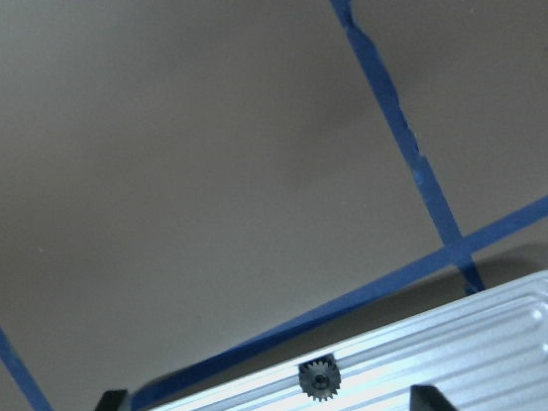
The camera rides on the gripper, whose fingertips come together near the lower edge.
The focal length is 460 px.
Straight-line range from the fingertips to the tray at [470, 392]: 146 millimeters.
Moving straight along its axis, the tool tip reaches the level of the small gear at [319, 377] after 73 millimeters.
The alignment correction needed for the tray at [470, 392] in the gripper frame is 115 millimeters right and 37 millimeters down.
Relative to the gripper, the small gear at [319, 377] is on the right.
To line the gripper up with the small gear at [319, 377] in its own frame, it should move 32 millimeters right and 25 millimeters down.
